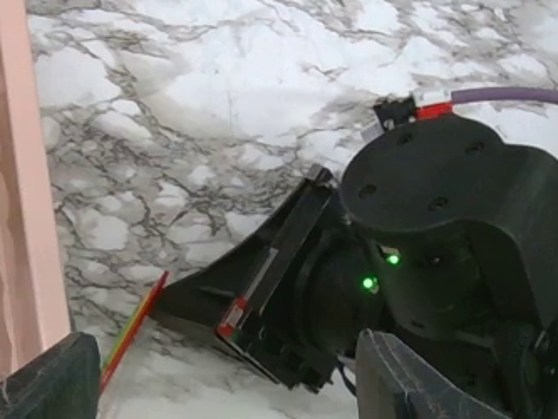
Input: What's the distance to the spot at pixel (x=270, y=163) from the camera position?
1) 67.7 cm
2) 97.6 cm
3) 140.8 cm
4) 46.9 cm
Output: 4) 46.9 cm
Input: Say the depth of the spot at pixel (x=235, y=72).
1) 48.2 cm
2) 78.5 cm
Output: 1) 48.2 cm
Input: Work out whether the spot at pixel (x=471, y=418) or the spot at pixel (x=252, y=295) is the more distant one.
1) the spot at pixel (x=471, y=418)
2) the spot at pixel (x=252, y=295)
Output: 2) the spot at pixel (x=252, y=295)
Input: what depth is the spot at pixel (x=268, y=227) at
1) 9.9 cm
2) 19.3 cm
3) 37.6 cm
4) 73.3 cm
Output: 3) 37.6 cm
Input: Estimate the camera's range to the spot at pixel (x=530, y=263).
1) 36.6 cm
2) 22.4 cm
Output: 2) 22.4 cm
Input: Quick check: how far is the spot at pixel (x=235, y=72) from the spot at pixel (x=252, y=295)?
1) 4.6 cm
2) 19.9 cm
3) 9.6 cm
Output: 2) 19.9 cm
